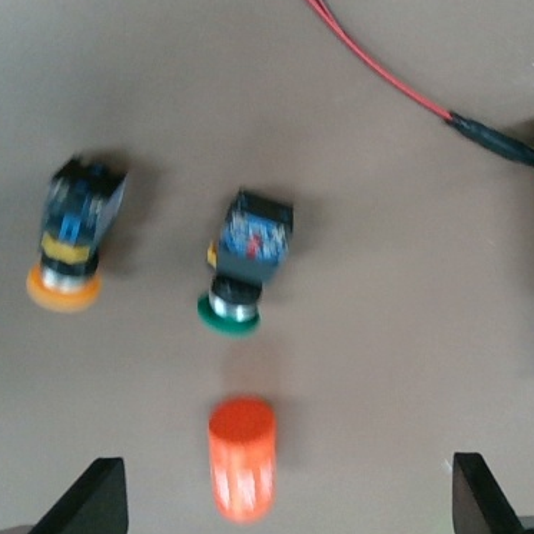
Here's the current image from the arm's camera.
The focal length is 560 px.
Which direction, left or right, would you tug the yellow-orange button at (75,242) to get it farther from the middle of the image?
left

Which way should a wrist camera swing, left or right, to re-center its view from the yellow-orange button at (75,242) to the orange cylinder at (241,458)?
right

Suppose the orange cylinder at (241,458) is slid to the left in the camera's view while the gripper stays still. Relative to the gripper, is the orange cylinder at (241,458) moving away from it or toward it?
away from it

